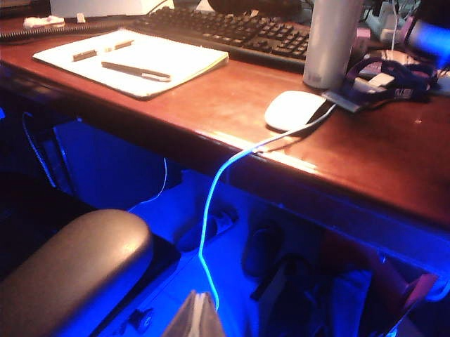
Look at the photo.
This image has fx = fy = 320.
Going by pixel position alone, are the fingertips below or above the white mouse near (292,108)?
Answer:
below
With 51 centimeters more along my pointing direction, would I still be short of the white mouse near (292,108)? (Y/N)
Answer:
N
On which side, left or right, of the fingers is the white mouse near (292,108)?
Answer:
right
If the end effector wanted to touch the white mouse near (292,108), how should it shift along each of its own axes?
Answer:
right: 9.0 centimeters; down: 5.8 centimeters; forward: 35.6 centimeters
